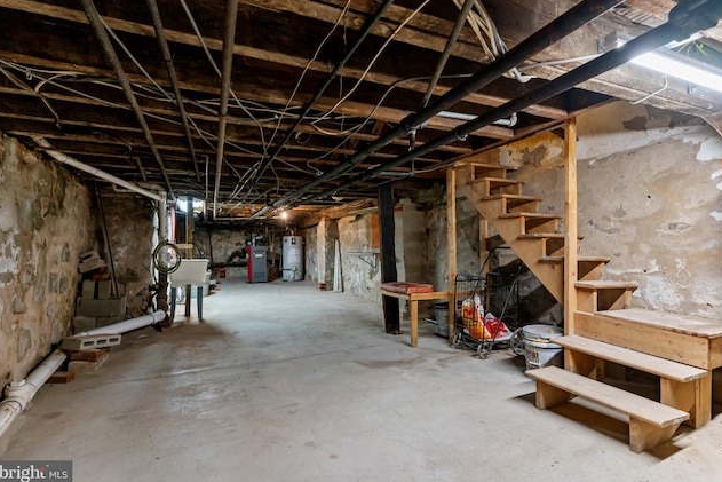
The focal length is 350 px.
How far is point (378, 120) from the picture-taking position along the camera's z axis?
2.70 metres

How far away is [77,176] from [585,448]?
5009mm

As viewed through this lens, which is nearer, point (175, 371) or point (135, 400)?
point (135, 400)

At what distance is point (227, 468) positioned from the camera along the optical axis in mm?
1618

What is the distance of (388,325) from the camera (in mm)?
4260

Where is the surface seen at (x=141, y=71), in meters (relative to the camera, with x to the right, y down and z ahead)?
(-1.07, -0.82, 1.67)

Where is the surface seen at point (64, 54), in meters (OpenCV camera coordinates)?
(-1.38, -0.87, 1.60)

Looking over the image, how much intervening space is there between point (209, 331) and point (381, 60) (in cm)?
392

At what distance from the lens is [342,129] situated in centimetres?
273

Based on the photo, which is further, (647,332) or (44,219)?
(44,219)

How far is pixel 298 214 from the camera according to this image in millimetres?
10095

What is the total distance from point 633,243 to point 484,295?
1.59 metres

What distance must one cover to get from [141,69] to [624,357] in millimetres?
3027

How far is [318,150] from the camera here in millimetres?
3083

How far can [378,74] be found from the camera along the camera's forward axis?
1831 mm

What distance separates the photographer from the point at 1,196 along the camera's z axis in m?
2.30

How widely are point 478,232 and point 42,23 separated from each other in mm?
4110

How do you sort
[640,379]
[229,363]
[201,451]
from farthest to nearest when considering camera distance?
[229,363], [640,379], [201,451]

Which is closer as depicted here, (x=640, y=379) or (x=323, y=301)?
(x=640, y=379)

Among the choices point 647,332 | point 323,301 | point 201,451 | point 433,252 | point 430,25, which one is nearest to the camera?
point 430,25

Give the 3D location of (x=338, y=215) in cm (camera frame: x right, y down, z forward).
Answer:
(-54, -59, 816)

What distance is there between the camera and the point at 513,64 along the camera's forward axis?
4.39 feet

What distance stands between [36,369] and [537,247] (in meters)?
4.17
